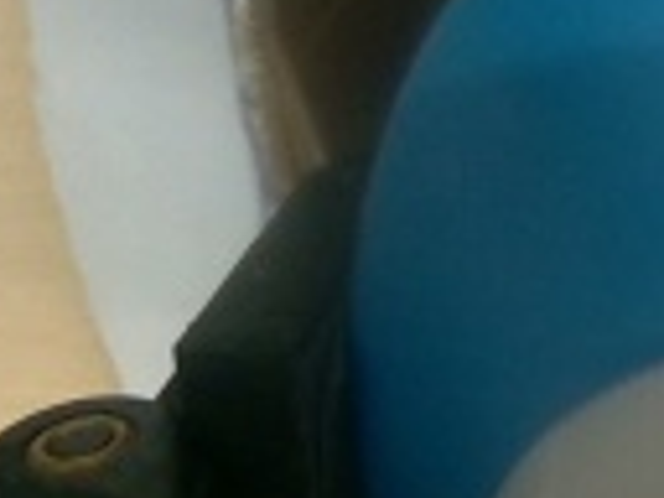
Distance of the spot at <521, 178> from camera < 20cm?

Yes.

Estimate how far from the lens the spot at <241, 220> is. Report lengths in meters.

About 0.338m.

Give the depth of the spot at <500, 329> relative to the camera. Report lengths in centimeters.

About 7.2cm.

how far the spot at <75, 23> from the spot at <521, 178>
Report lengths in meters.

About 0.273m.

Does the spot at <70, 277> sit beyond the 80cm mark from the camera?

No.

